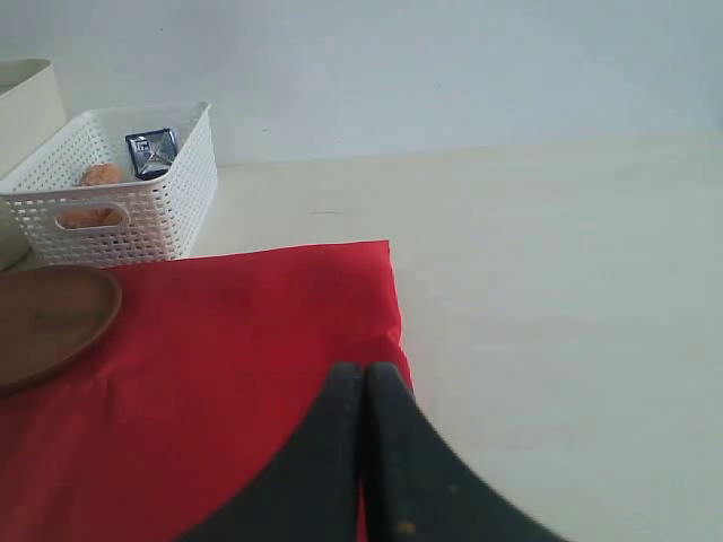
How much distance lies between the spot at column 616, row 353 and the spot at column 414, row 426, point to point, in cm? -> about 33.1 cm
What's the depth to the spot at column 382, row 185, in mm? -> about 610 mm
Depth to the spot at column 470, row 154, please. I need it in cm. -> about 66.4 cm
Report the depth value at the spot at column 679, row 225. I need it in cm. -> about 49.9 cm
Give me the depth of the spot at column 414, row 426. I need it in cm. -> about 8.9 cm
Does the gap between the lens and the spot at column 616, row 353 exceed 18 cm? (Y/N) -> Y
